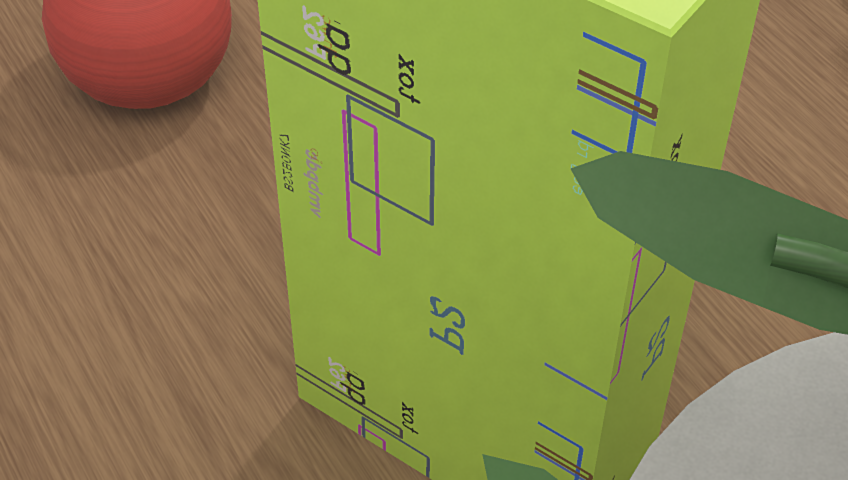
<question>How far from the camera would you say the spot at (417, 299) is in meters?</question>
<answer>Maybe 0.331 m.</answer>
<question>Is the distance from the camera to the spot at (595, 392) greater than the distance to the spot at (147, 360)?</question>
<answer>no</answer>
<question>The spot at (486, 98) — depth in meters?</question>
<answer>About 0.271 m from the camera.</answer>
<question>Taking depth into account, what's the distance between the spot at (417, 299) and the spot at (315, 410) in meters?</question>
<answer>I'd say 0.082 m.</answer>
